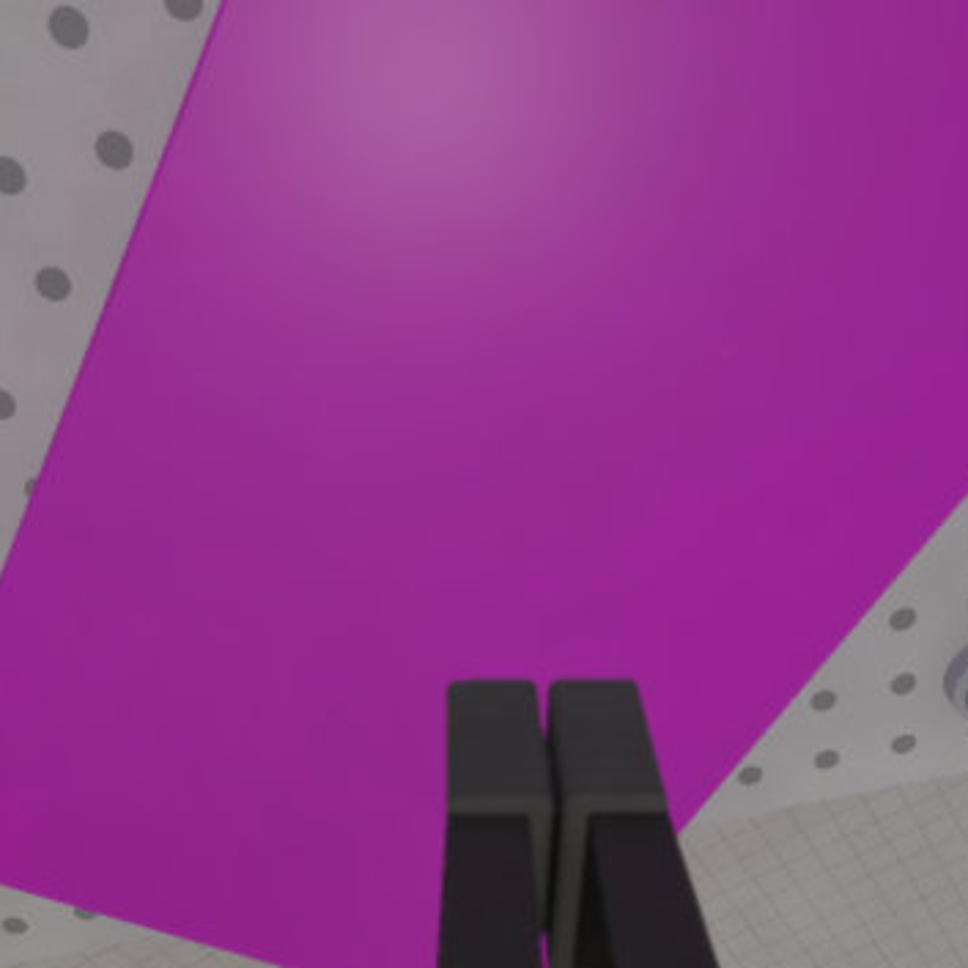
the spot at pixel column 958, row 398 lateral offset relative to the gripper: 6.9 centimeters right.
the box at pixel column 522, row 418 vertical displacement from TCP boresight, wrist camera: 1.3 centimeters up.
Up/down (gripper camera) from the tool axis to the spot at pixel column 259, row 357: Up.
